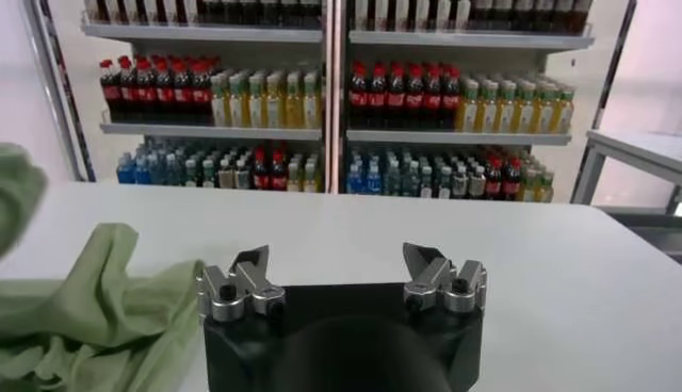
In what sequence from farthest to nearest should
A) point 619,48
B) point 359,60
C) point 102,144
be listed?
point 102,144 > point 359,60 > point 619,48

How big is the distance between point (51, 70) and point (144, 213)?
188.3 centimetres

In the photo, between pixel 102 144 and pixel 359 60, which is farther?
pixel 102 144

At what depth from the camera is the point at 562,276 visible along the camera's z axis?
42.1 centimetres

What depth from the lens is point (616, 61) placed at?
115.8 centimetres

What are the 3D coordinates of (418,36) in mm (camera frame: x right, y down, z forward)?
(261, -571, 1234)

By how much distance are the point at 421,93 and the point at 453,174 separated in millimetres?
347

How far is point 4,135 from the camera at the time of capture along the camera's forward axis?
1.78 m

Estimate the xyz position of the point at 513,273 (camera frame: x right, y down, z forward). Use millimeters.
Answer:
(206, 93, 425)

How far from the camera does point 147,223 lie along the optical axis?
19.77 inches

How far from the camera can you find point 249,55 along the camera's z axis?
153.2 cm

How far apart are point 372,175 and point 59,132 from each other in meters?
1.79

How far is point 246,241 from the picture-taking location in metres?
0.47

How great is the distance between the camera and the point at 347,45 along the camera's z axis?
121.4 cm

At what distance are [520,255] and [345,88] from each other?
1002 mm

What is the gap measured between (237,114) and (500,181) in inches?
42.42

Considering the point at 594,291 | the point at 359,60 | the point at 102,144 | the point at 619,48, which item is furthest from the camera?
the point at 102,144

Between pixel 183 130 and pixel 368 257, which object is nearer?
pixel 368 257

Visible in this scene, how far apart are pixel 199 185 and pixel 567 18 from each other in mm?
1557

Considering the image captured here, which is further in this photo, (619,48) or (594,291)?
(619,48)

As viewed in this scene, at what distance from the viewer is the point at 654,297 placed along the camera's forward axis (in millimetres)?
392

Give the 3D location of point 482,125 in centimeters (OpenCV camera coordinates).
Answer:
(53.0, -27.9, 134.3)

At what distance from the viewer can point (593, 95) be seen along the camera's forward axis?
141.0cm
